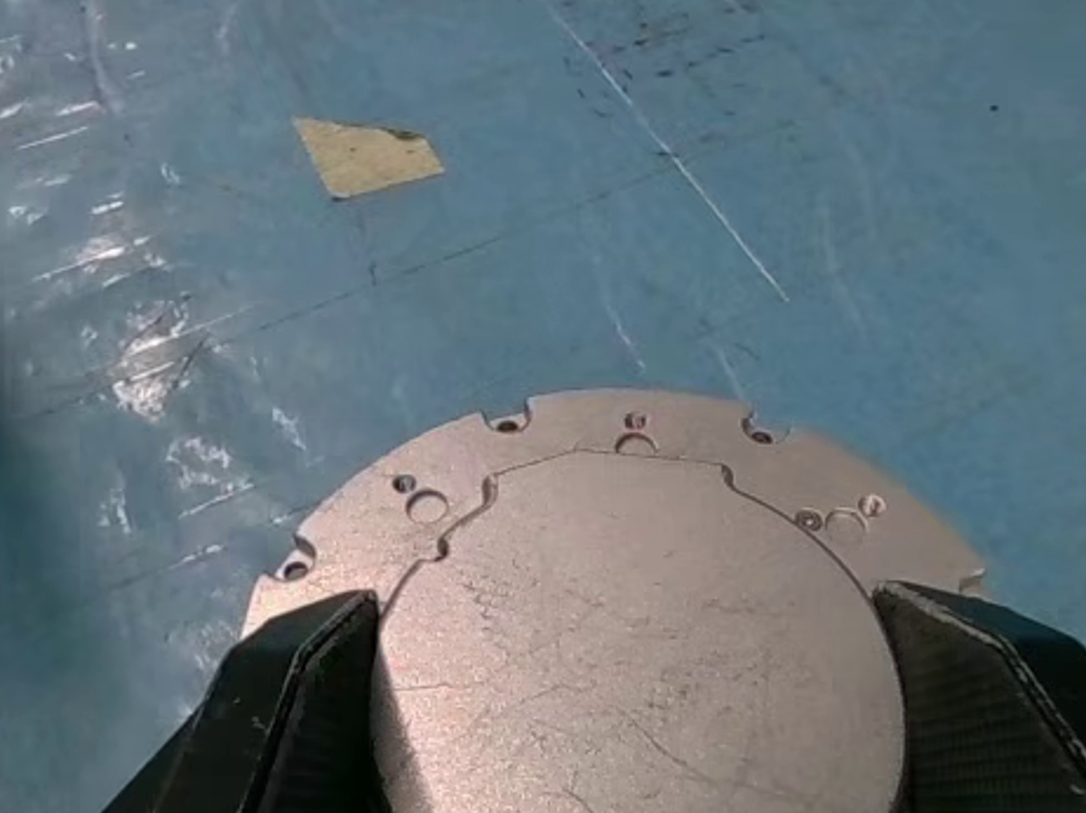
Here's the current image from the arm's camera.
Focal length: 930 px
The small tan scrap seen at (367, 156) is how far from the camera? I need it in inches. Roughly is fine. 8 inches
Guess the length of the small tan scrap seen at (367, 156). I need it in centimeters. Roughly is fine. 3 centimeters
